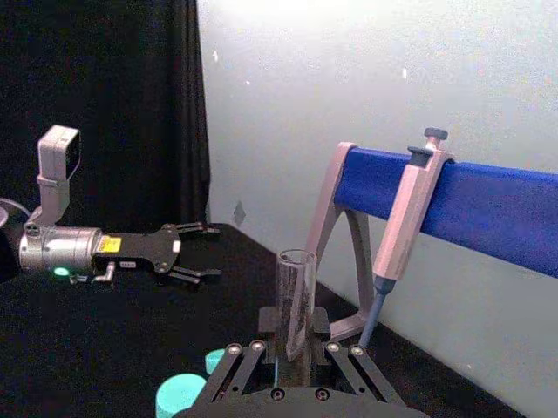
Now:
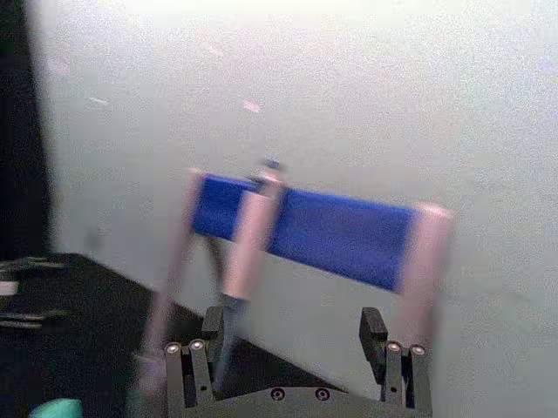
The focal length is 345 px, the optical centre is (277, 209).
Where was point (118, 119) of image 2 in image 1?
[263, 98]
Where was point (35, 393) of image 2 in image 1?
[199, 337]
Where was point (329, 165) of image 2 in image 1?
[498, 134]
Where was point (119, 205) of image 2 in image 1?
[263, 180]
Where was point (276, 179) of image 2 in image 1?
[438, 150]
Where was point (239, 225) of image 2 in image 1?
[387, 201]
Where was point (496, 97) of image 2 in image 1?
out of view
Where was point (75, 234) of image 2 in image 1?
[225, 206]
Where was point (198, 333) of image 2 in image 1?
[334, 307]
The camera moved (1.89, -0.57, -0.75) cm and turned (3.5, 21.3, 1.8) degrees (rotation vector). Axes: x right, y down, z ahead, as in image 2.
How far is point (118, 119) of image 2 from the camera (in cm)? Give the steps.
In image 1: (263, 98)
Lens distortion: small
Without the rotation = (263, 98) rotated by (-3.5, -21.3, -1.8) degrees = (124, 115)
Disparity in x = 124 - 118 = 6 px, too small to triangulate
Depth ≈ 69.6 cm
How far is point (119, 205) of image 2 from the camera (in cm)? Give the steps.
In image 1: (263, 180)
Lens distortion: small
Without the rotation = (263, 180) rotated by (-3.5, -21.3, -1.8) degrees = (126, 202)
Disparity in x = 126 - 119 = 7 px, too small to triangulate
Depth ≈ 73.2 cm
